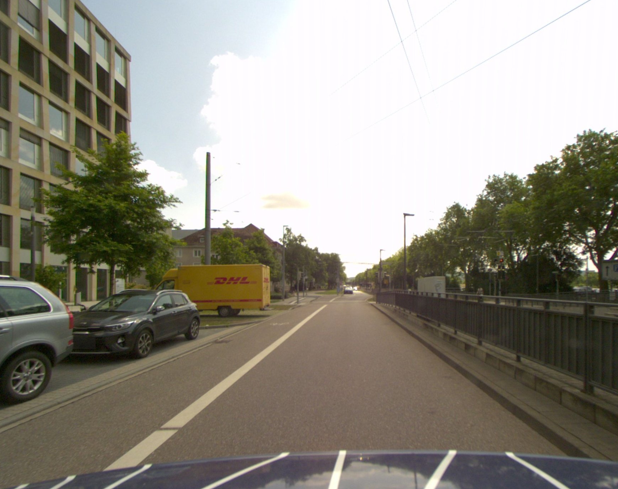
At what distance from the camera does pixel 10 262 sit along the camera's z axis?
28729 mm

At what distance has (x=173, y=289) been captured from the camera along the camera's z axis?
1768 centimetres

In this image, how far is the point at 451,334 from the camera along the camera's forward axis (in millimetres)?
7323

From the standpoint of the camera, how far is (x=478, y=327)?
18.8 ft

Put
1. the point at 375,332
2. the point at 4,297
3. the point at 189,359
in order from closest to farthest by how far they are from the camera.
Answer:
the point at 4,297 < the point at 189,359 < the point at 375,332

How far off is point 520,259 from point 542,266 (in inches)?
293

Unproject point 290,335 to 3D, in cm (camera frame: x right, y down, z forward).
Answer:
(-58, 322, 1120)

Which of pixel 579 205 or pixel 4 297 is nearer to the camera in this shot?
pixel 4 297

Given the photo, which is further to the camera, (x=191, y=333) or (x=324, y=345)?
(x=191, y=333)

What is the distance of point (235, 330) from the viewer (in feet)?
42.8

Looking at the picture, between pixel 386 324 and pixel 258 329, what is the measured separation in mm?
5425

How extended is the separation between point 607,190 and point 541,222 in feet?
22.1

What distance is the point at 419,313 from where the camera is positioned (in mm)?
11029

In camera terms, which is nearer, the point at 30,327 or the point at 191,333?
the point at 30,327

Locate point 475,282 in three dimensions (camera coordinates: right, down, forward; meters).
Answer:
(34.44, 7.79, 63.04)

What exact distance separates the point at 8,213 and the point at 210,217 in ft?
55.1

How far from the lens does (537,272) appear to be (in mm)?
40292

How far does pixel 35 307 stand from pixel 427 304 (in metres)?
9.15

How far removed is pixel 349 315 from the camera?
18.5 meters

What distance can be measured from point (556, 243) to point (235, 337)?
3762 centimetres

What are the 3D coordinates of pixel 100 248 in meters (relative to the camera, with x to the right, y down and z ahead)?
(-8.06, 0.26, 13.83)

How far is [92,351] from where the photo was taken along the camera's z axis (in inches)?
267

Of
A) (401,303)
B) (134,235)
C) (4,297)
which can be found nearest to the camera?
(4,297)
